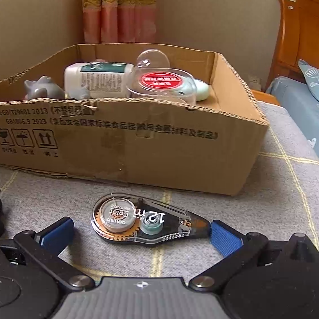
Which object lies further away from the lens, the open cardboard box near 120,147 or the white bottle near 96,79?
white bottle
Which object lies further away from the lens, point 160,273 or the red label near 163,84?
red label near 163,84
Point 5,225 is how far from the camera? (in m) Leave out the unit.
0.130
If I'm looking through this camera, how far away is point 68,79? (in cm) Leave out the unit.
21.9
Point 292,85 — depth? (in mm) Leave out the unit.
856
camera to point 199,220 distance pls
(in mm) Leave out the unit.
142
